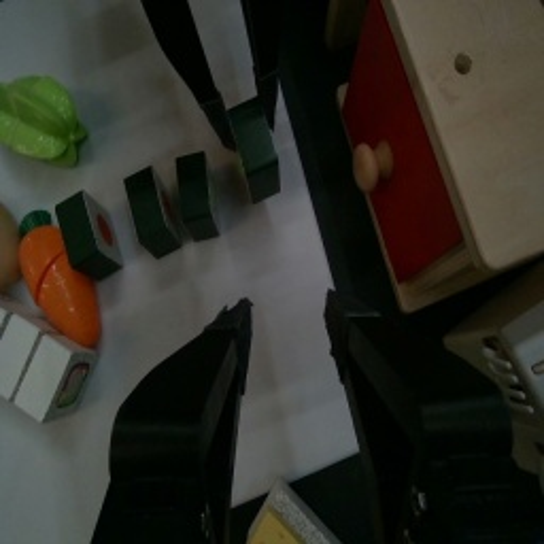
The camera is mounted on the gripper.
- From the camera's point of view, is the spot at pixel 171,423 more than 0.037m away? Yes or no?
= yes
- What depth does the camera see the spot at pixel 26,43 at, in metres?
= 0.299
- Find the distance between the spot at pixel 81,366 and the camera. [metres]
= 0.229
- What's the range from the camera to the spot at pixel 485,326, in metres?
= 0.199
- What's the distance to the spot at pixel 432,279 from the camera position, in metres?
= 0.212
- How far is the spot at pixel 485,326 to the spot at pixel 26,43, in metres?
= 0.406
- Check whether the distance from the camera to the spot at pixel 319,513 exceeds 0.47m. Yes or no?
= no
